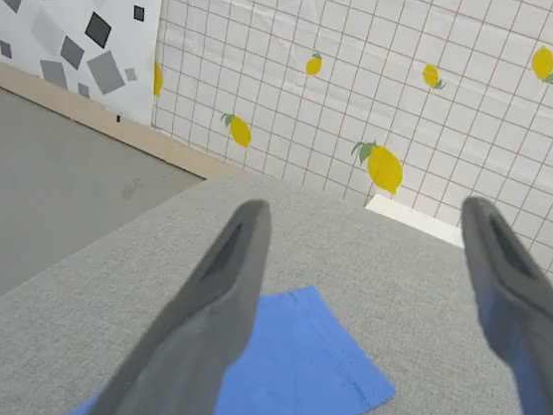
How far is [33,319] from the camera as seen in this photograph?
1.003 ft

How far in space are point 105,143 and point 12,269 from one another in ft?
1.568

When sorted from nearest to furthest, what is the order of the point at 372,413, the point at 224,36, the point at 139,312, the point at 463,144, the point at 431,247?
the point at 372,413 → the point at 139,312 → the point at 431,247 → the point at 463,144 → the point at 224,36

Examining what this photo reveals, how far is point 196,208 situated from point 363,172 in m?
0.619

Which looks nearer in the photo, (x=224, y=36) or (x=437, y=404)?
(x=437, y=404)

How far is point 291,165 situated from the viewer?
3.529 feet

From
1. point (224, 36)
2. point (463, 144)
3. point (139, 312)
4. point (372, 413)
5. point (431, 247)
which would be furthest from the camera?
point (224, 36)

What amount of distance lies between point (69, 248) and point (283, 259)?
0.657 meters

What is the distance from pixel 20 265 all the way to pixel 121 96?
0.500 meters

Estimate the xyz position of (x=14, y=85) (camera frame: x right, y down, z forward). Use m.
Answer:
(-0.687, -0.326, 1.366)

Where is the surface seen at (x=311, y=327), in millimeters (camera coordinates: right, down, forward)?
(23, 77, 321)

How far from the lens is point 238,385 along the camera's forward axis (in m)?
0.273

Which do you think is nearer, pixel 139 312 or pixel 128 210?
pixel 139 312

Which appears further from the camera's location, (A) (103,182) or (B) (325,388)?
(A) (103,182)

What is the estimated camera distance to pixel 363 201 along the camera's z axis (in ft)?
3.386

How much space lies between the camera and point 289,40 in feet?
3.180

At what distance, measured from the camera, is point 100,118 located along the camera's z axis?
1.272 meters

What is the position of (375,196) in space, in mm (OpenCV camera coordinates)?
(205, -25, 1003)

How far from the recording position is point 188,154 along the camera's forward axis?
1193mm

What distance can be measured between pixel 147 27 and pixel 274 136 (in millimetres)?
371

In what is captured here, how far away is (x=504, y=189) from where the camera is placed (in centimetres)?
88.3

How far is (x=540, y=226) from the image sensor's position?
880mm

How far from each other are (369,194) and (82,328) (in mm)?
787
